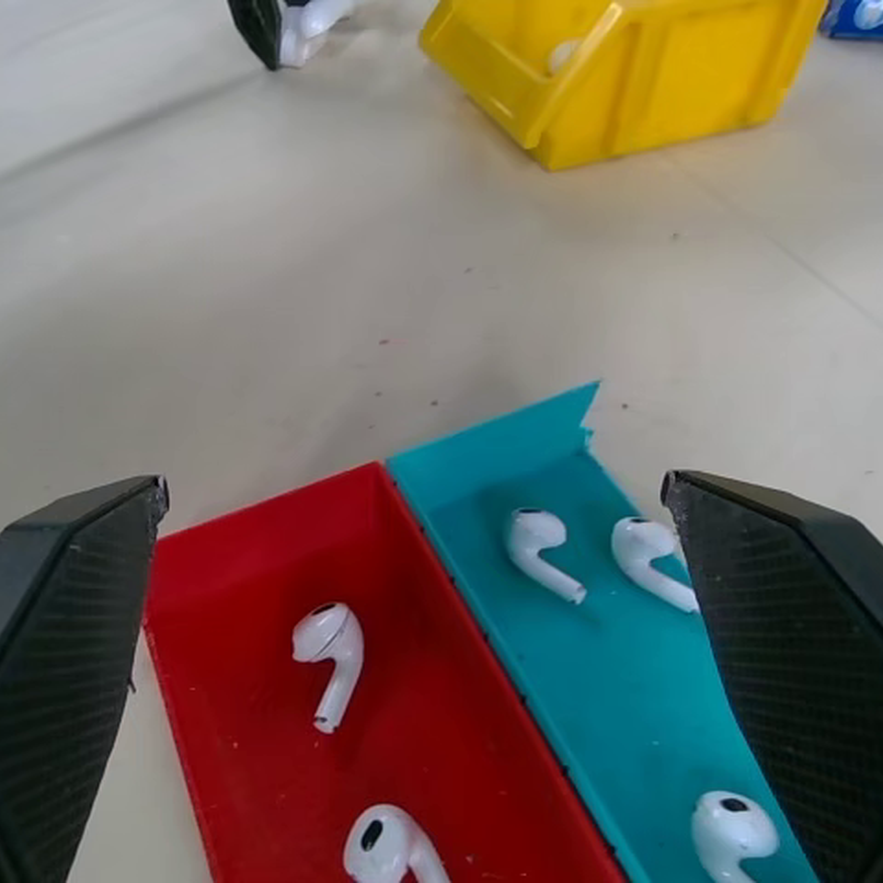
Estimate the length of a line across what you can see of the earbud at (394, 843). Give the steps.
Real size ≈ 1.9 cm
Opposite edges: (346, 843), (431, 843)
Size in pixels = 431 - 346 = 85 px
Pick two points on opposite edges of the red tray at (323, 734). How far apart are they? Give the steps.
Real size ≈ 8.1 cm
Opposite edges: (188, 784), (501, 670)
Size in pixels = sqrt((501 - 188)^2 + (784 - 670)^2) = 333 px
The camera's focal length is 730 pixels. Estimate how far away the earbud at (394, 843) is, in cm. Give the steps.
Depth = focal length * real size / size in pixels = 730 * 1.9 / 85 = 16.3 cm
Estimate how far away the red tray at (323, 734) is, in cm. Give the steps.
Depth = focal length * real size / size in pixels = 730 * 8.1 / 333 = 17.8 cm
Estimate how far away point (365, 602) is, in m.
0.21
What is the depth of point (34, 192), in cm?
36.0
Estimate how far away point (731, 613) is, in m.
0.09
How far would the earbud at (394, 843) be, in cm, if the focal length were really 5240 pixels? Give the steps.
Depth = focal length * real size / size in pixels = 5240 * 1.9 / 85 = 117.1 cm
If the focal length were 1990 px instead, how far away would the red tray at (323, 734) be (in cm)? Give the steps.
Depth = focal length * real size / size in pixels = 1990 * 8.1 / 333 = 48.4 cm
